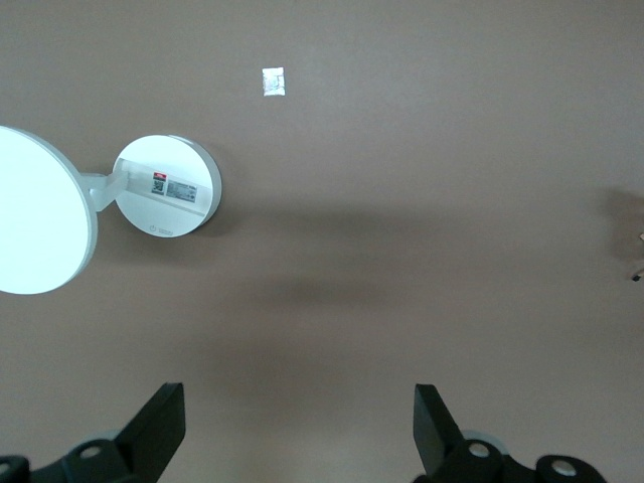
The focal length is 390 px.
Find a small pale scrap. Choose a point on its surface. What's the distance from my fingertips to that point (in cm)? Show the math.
Where the fingertips would meet: at (300, 393), depth ≈ 16.4 cm
Small pale scrap: at (274, 75), depth ≈ 44.3 cm
Ahead = object depth − fingertip depth = 44.3 − 16.4 = 27.9 cm
Right of the fingertips ≈ -4.8 cm
Down from the fingertips ≈ -25.6 cm
Straight-line distance = √(ahead² + right² + down²) = √(27.9² + (-4.8)² + (-25.6)²) = 38.2 cm
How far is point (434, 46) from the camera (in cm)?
43.3
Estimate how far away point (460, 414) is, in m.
0.56
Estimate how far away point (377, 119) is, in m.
0.45
